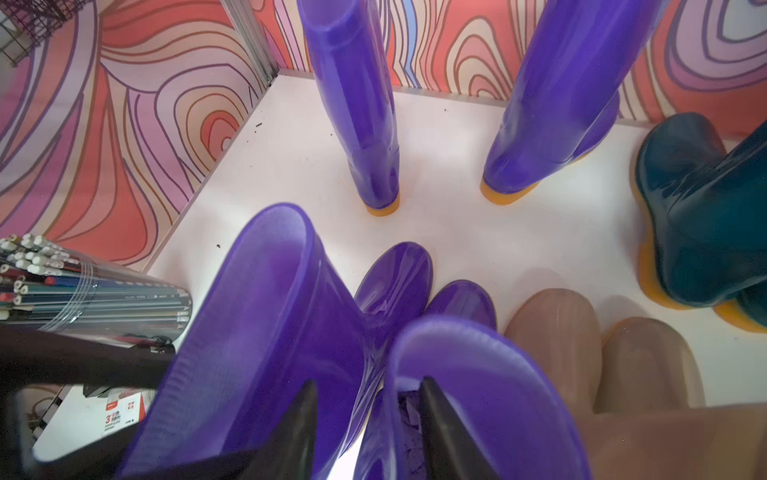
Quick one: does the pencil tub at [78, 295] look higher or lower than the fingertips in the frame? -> Higher
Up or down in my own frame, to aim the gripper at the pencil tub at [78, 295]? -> Down
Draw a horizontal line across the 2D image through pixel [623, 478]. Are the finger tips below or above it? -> Above
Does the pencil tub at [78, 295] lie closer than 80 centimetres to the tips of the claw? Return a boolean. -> True
